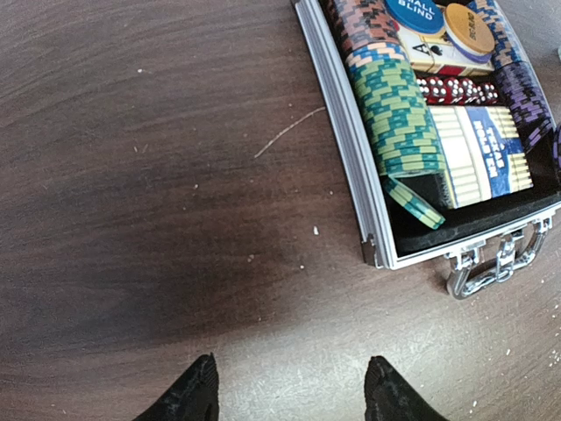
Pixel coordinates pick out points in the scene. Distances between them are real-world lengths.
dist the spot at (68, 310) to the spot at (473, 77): 0.327 metres
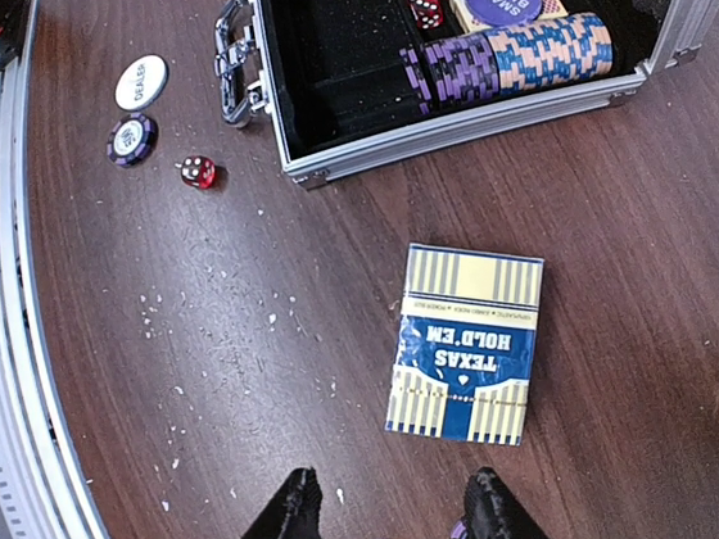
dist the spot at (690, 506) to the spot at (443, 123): 0.260 metres
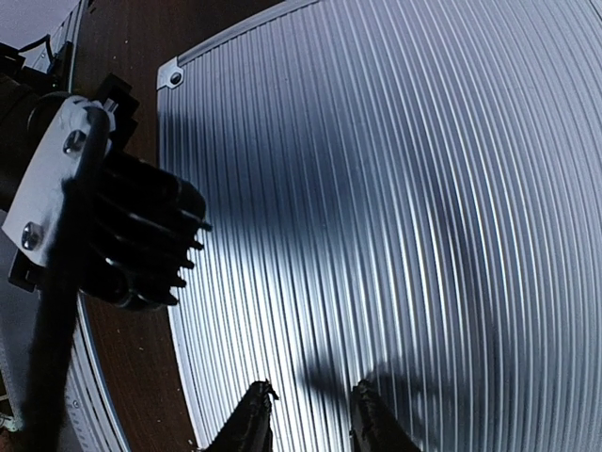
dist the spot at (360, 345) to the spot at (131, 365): 0.229 metres
